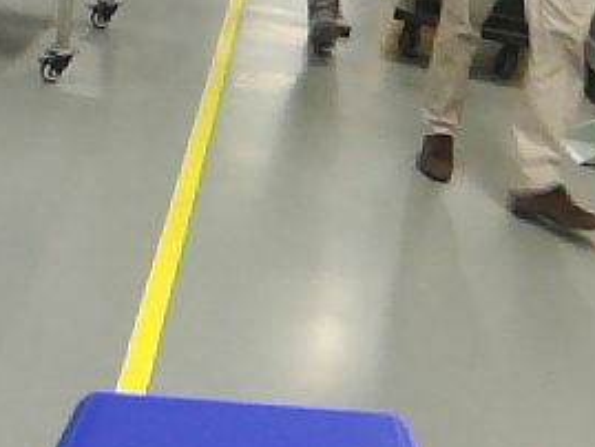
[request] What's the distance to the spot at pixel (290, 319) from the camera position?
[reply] Approximately 7.6 feet.
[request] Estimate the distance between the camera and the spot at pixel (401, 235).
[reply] Approximately 9.4 feet.
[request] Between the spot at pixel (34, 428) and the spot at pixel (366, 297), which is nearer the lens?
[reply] The spot at pixel (34, 428).
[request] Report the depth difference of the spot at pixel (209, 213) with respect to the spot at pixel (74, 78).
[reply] Approximately -2.4 feet.
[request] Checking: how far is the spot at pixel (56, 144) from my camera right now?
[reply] Approximately 9.7 feet.
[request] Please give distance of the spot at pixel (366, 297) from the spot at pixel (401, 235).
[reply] Approximately 1.3 feet.
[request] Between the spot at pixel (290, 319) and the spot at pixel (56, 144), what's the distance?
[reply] Approximately 3.2 feet.
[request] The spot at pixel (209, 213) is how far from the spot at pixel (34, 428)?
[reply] Approximately 3.4 feet.
